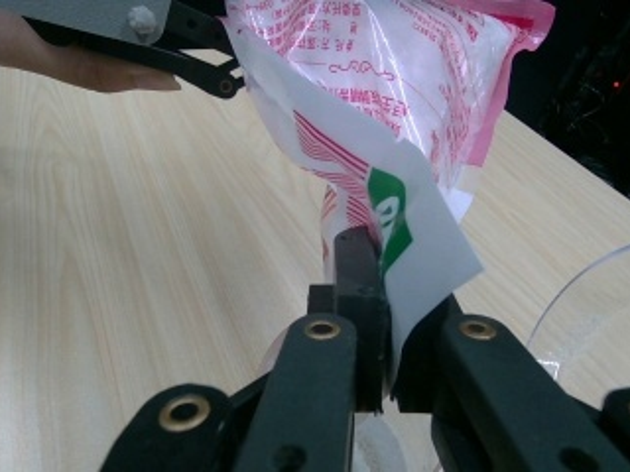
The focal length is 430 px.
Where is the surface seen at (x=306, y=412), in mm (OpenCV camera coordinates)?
(-1, 22, 54)

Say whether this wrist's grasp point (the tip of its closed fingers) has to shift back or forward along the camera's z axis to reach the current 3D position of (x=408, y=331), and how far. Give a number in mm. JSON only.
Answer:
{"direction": "back", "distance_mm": 33}

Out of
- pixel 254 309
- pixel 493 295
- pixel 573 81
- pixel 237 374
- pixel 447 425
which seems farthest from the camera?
pixel 573 81

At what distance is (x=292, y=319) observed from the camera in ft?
0.913

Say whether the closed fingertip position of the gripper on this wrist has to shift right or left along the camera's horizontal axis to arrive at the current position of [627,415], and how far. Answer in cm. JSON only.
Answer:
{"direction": "right", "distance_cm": 2.7}

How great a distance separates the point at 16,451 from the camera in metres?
0.205

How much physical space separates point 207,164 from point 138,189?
0.210 feet

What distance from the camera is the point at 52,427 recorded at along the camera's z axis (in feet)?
0.702

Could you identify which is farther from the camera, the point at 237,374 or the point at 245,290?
the point at 245,290

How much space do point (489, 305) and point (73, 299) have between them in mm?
281

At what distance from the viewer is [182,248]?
309mm

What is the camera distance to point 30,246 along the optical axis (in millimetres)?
290

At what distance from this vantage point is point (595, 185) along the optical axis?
467mm

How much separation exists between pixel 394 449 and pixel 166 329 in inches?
5.85

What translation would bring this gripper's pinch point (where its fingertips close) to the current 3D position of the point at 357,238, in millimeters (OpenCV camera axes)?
(-4, -6, -2)

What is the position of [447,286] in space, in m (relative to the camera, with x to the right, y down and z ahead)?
(0.024, 0.009, 0.077)

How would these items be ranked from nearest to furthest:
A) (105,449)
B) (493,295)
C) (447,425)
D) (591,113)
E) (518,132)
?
(447,425)
(105,449)
(493,295)
(518,132)
(591,113)

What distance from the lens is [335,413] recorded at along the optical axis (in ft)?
0.177

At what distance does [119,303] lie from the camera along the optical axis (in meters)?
0.269

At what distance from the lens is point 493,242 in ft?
1.204

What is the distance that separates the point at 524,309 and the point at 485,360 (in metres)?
0.287

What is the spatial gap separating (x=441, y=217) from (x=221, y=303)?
0.726 ft

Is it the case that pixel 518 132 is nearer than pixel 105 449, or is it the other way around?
pixel 105 449

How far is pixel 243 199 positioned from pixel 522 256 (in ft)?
0.794

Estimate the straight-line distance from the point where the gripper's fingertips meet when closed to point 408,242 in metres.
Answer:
0.027

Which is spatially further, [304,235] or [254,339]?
[304,235]

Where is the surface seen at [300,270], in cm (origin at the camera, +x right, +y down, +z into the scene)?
(-1.0, 2.5, 31.0)
